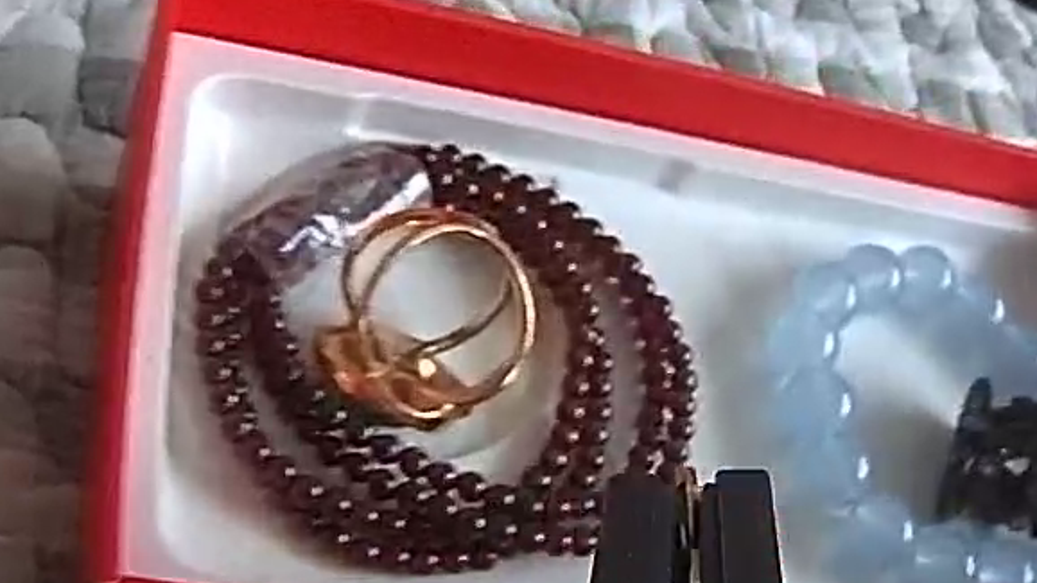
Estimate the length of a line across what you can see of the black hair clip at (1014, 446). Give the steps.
True span ≈ 2.2 cm
Edge pixels: (993, 529), (1028, 397)
Span in the image = √((1028 − 993)² + (529 − 397)²) = 137 px
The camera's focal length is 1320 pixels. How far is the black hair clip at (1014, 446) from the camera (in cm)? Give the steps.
Distance = focal length × true span ÷ span in the image = 1320 × 2.2 ÷ 137 = 21.2 cm
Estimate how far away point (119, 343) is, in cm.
13.5
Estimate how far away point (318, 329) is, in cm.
16.9
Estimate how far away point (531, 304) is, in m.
0.188
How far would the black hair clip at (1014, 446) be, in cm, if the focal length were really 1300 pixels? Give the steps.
Distance = focal length × true span ÷ span in the image = 1300 × 2.2 ÷ 137 = 20.9 cm
